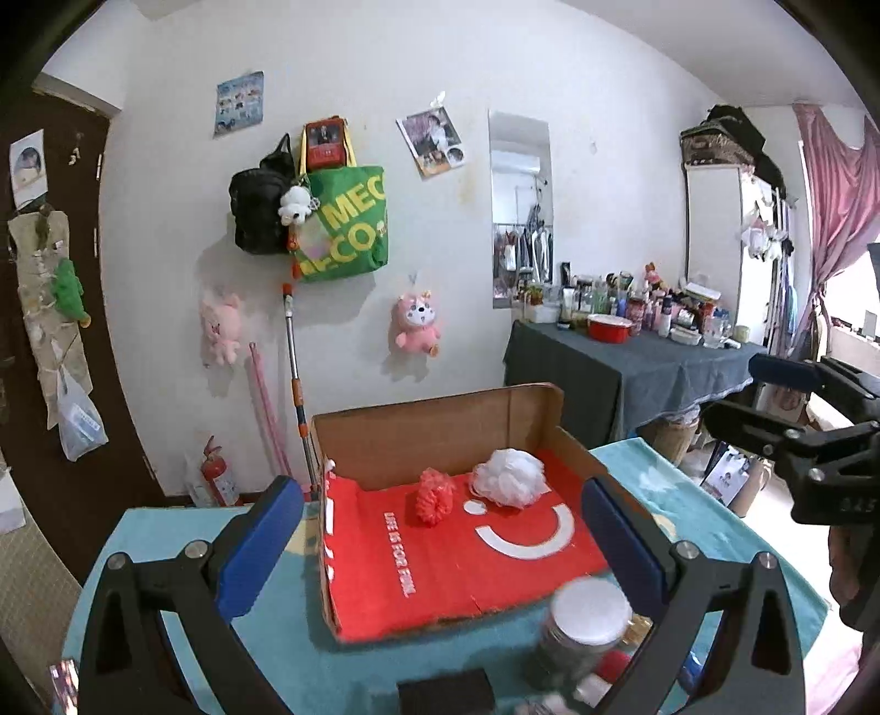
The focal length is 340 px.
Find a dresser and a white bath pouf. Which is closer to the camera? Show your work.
Dresser: at (616, 363), depth ≈ 89.5 cm
White bath pouf: at (509, 476), depth ≈ 43.4 cm
Comparison: 43.4 < 89.5
Closer to the camera: white bath pouf
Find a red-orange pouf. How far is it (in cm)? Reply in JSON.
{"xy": [435, 495], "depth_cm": 40.9}
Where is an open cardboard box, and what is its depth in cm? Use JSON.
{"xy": [435, 435], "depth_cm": 48.1}
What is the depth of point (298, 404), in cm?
113.5
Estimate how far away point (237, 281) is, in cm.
108.0
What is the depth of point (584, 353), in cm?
97.9
